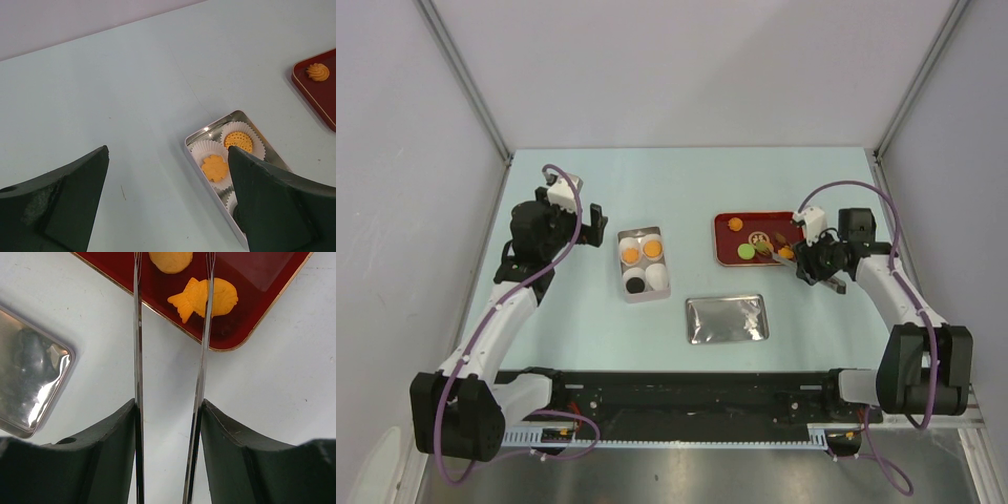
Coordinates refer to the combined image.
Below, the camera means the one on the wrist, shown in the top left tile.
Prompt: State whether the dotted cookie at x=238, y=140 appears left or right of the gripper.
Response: right

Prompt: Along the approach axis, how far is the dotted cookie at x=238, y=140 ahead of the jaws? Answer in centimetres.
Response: 12.4 centimetres

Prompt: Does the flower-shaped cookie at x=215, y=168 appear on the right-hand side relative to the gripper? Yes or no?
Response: yes

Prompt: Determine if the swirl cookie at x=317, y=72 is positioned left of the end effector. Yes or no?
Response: no

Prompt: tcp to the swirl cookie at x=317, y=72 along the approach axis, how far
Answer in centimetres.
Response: 25.7 centimetres

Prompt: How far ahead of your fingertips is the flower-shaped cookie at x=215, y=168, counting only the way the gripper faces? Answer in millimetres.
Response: 80 millimetres

